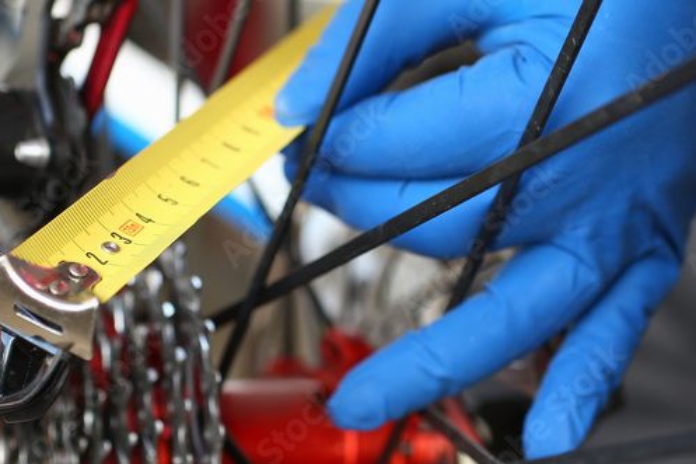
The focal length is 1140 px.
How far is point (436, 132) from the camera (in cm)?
36.2
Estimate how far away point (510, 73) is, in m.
0.361
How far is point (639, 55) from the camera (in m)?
0.363
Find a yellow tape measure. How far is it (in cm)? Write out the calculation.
Position in the image: (174, 174)
Opposite edges: (45, 267), (328, 17)
Size in pixels = sqrt((328 - 45)**2 + (267 - 17)**2) = 378 px
Real size ~ 11.1 cm
Depth = focal length * real size / size in pixels = 1140 * 11.1 / 378 = 33.5 cm
